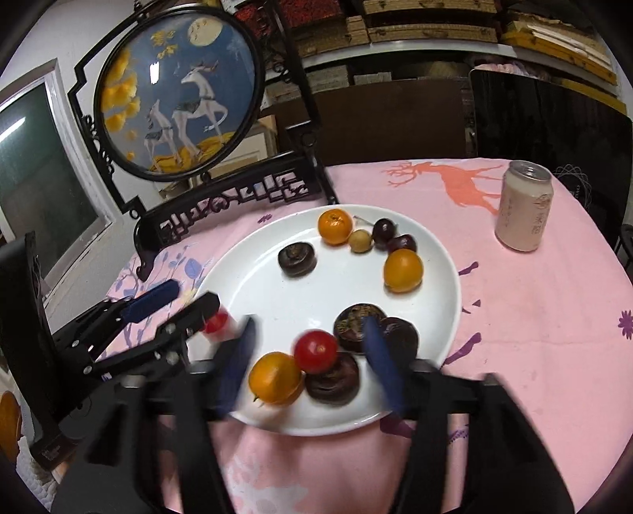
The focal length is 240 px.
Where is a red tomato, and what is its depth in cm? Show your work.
Pixel: (315, 350)
Edge pixels: (293, 350), (336, 353)
Apparent size = sqrt((336 - 293)^2 + (353 - 350)^2) = 43 px
Actual size ≈ 2.6 cm
Depth = focal length * actual size / apparent size = 240 * 2.6 / 43 = 14.5 cm
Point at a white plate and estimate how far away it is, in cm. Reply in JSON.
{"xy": [249, 282], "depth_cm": 27.3}
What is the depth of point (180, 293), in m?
0.305
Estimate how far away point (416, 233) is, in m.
0.228
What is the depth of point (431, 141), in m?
0.809
